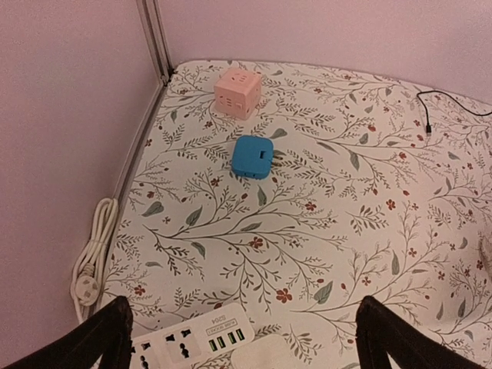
Sliding the small blue block at pixel <254, 151> over to the pink cube at pixel <238, 90> would move it in the image in this vertical direction: up.
Side of the small blue block at pixel <254, 151> the gripper is on (as seen in the image): left
